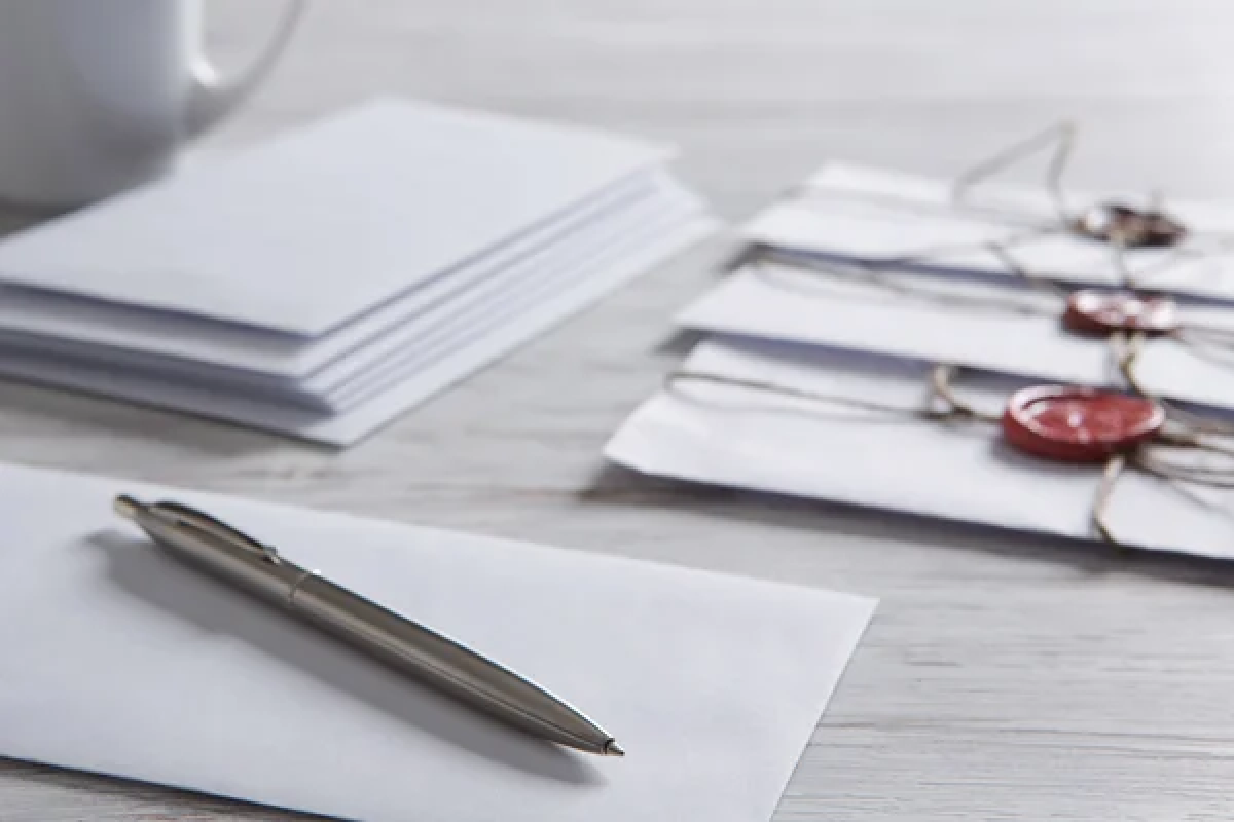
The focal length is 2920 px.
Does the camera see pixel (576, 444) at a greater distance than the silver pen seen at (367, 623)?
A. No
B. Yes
B.
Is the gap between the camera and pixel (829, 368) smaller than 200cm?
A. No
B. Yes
B.
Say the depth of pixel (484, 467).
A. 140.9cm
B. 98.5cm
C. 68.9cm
C.
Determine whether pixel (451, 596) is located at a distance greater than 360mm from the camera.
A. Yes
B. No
A.
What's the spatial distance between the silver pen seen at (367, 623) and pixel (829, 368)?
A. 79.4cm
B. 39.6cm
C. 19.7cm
C.
